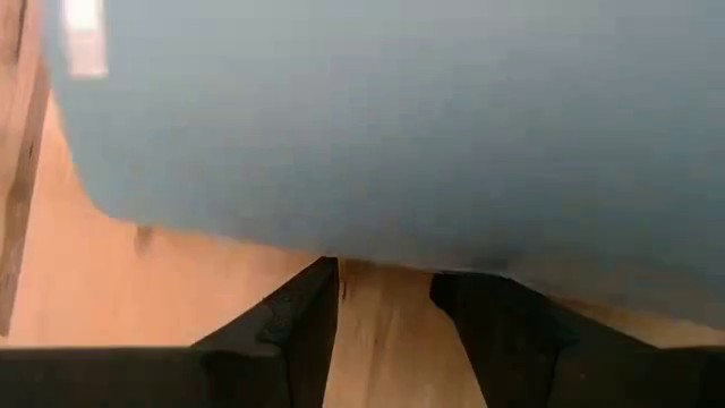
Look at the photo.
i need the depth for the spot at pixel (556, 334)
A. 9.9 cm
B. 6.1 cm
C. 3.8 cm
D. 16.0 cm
B
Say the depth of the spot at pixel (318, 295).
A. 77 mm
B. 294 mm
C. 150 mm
A
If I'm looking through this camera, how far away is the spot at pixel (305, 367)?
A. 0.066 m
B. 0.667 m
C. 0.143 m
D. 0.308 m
A
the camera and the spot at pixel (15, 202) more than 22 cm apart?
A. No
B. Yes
A
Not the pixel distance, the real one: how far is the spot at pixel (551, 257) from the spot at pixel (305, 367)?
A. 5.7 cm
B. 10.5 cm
A
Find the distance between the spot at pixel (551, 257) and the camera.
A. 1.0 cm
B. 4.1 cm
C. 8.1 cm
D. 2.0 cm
C
